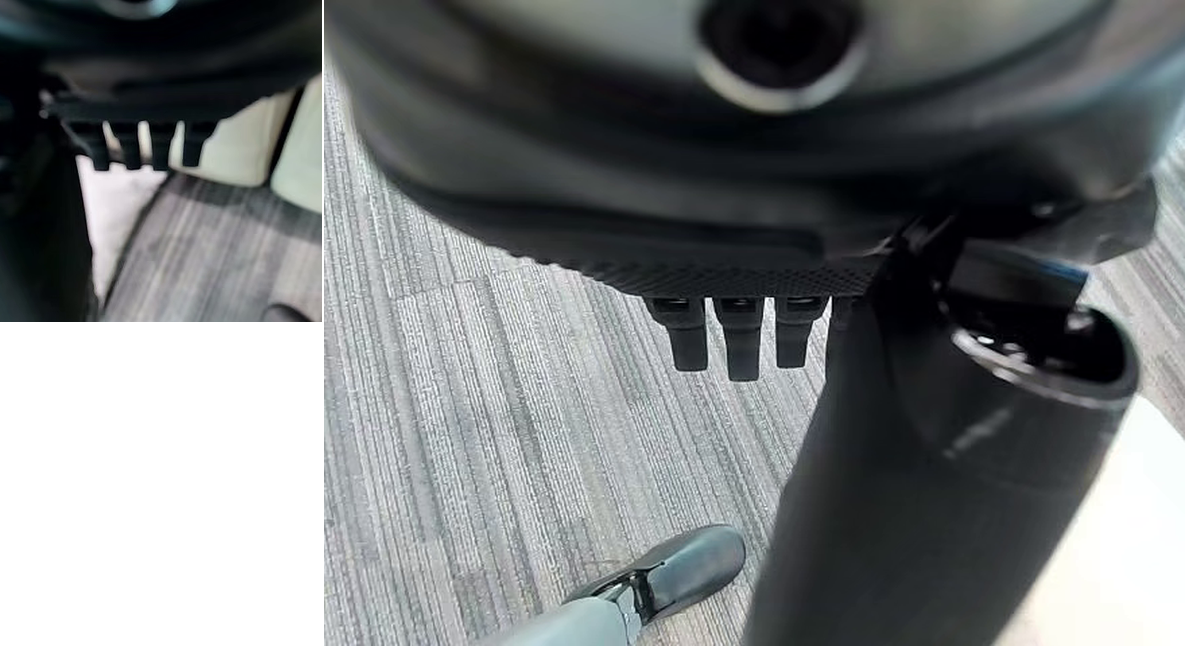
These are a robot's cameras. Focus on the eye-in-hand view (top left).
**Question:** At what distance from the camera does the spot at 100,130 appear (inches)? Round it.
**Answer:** About 4 inches.

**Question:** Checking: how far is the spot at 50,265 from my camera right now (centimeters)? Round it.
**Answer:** About 7 centimeters.

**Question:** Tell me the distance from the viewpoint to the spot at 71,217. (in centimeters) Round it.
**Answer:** About 8 centimeters.

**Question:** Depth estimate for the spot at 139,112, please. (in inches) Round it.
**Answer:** About 3 inches.

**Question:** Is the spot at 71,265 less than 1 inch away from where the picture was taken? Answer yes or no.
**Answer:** No.

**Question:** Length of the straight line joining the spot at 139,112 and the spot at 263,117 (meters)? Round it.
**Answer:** About 0.23 meters.

